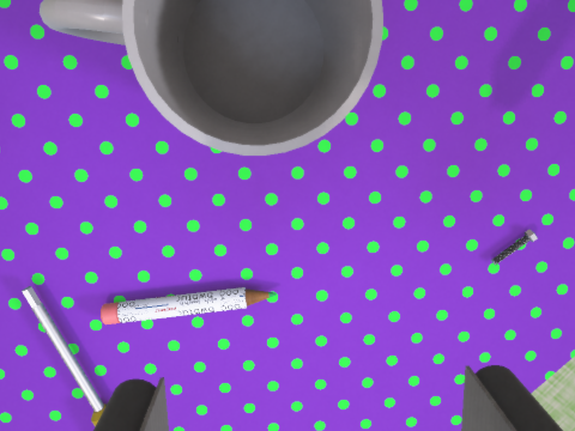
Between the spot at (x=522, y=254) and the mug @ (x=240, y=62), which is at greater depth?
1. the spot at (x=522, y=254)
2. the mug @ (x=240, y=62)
1
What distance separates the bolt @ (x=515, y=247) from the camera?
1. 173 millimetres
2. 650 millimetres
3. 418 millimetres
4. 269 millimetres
4
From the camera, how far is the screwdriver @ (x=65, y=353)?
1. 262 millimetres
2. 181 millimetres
1
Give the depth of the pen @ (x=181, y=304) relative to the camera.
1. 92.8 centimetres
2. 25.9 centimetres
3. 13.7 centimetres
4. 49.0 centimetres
2
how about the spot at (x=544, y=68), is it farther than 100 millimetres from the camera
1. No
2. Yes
2
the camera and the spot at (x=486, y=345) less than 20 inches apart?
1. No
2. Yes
2
